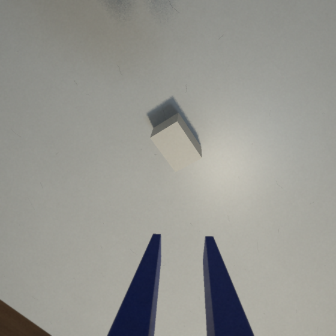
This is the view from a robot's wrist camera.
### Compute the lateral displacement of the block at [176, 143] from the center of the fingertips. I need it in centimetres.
0.6 centimeters to the left

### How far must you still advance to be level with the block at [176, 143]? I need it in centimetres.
roughly 11.8 centimeters

